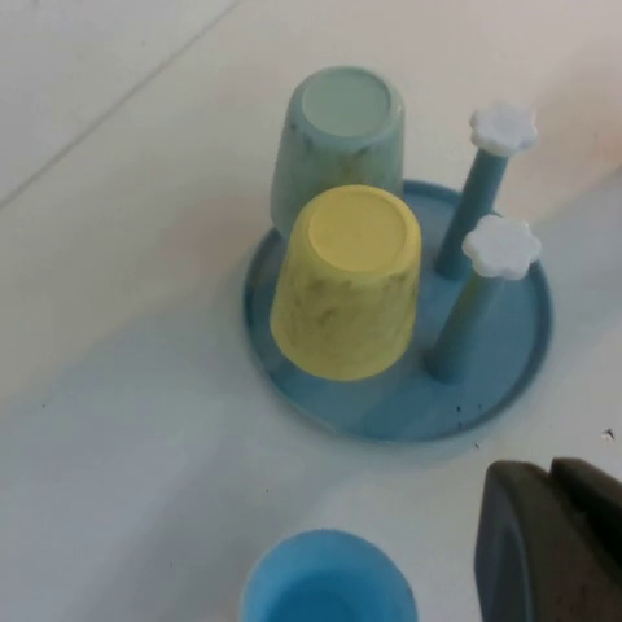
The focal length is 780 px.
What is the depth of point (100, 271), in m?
0.527
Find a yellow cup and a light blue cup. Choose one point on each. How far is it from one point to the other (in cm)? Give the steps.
Yellow cup: at (344, 311), depth: about 37.0 cm
Light blue cup: at (325, 575), depth: about 36.6 cm
Offset across the image: about 12.4 cm
Depth offset = 37.0 - 36.6 = 0.4 cm
Straight-line distance = sqrt(offset across the image^2 + depth offset^2) = sqrt(12.4^2 + 0.4^2) = 12.4 cm
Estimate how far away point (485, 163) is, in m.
0.396
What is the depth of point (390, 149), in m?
0.414
